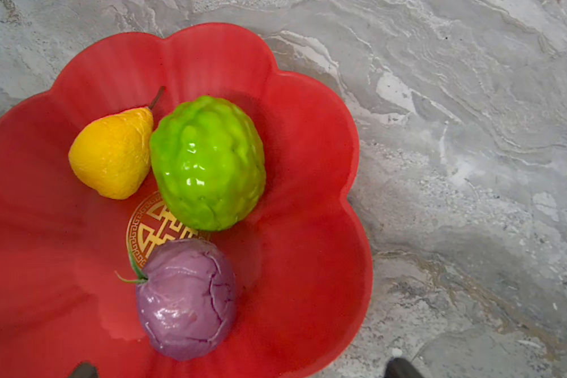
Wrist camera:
Between the small purple round fruit and the gold emblem, the one lying at greater depth is the gold emblem.
Measured across, the small purple round fruit comes to 2 inches.
The bumpy green ball lies at roughly 8 inches from the camera.
Seen from the camera, the red scalloped fruit bowl lies at a depth of 10 inches.
